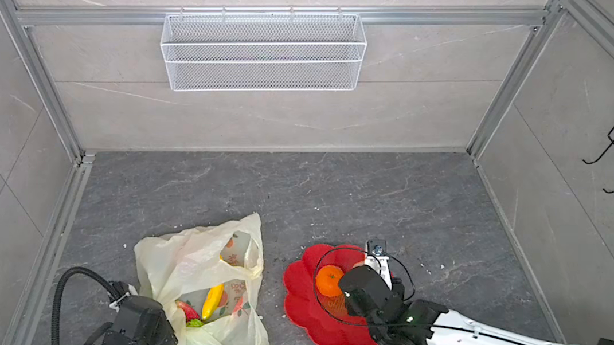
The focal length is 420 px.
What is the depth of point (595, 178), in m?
0.858
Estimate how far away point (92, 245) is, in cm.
103.0
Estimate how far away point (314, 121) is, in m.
1.185
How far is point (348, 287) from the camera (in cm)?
66.0
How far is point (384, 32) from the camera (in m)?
0.986
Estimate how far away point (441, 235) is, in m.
1.052
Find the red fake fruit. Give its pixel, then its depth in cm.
(190, 314), 89.2 cm
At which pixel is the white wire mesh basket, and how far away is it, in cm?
(197, 58), 95.2 cm
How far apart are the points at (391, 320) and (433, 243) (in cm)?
45.6
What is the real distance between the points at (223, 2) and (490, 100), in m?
0.756
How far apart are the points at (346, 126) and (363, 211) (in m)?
0.264
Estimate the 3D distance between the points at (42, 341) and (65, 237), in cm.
26.9
